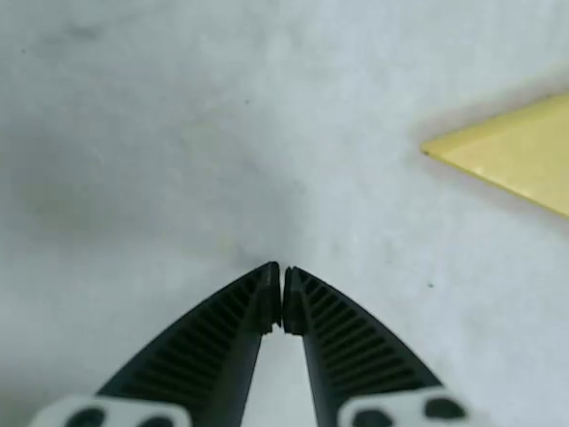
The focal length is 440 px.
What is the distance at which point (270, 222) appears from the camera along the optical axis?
123 mm

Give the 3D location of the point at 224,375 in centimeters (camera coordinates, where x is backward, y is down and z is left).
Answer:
(-8.8, 3.2, 1.2)

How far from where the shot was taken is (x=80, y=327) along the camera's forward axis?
139 mm

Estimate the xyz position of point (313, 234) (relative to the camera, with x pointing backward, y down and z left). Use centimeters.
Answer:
(-12.5, 0.6, -0.8)

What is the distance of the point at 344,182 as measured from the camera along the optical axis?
11.8 centimetres

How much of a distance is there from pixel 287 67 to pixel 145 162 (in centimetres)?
4.5

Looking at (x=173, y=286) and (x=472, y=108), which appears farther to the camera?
(x=173, y=286)

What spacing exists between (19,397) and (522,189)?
0.171 meters

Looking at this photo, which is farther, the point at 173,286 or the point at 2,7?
the point at 173,286

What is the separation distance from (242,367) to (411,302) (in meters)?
0.058

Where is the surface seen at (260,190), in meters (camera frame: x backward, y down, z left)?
(-0.119, -0.006, 0.007)

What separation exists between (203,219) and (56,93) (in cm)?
4.9

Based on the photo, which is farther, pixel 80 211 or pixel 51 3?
pixel 80 211

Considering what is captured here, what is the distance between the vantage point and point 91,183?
0.119m

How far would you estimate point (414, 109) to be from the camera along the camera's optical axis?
109 millimetres

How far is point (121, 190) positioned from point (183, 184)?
17mm

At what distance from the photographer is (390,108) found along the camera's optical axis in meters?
0.109

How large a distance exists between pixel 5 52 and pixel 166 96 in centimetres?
3.9

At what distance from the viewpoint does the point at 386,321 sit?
137 mm

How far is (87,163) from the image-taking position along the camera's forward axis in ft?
0.384

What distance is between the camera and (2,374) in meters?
0.148
